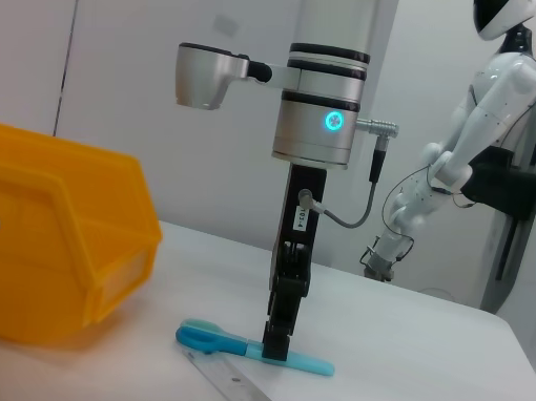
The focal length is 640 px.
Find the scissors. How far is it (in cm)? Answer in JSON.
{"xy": [211, 338], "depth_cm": 48.9}
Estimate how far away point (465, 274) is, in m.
2.337
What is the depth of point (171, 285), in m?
0.607
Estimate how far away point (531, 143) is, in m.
1.886
